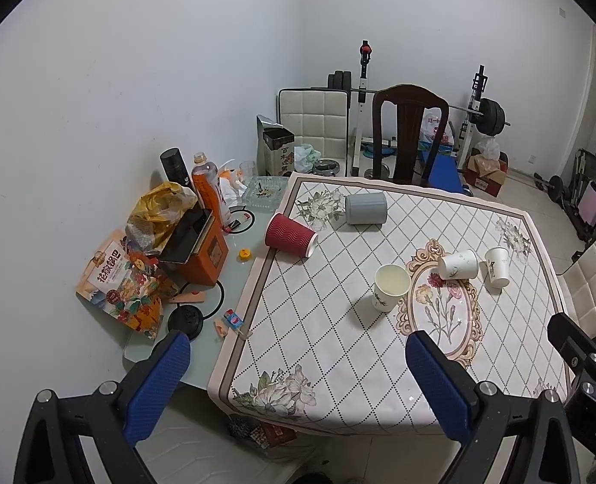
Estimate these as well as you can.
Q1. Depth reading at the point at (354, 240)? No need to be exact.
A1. 27 in

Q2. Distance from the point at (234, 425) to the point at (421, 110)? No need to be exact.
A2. 62 in

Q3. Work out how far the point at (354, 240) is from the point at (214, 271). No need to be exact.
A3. 14 in

